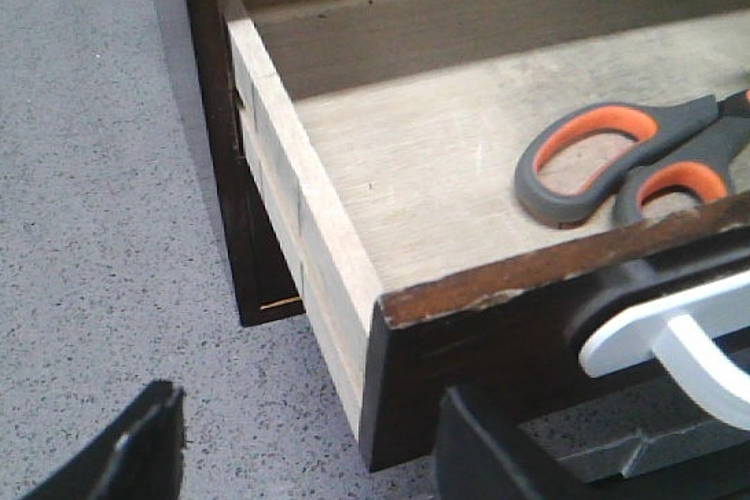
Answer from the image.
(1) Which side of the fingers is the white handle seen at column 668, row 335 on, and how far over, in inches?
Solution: Right: 3.5 in
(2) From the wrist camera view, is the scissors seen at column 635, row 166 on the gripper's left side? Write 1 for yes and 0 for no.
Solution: 0
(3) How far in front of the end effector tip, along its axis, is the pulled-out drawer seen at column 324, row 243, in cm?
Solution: 6.8 cm
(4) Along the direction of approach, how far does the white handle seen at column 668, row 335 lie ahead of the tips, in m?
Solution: 0.051 m
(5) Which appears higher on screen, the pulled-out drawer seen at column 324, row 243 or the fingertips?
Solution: The pulled-out drawer seen at column 324, row 243
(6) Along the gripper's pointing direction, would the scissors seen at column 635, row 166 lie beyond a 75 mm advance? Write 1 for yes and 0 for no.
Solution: 1
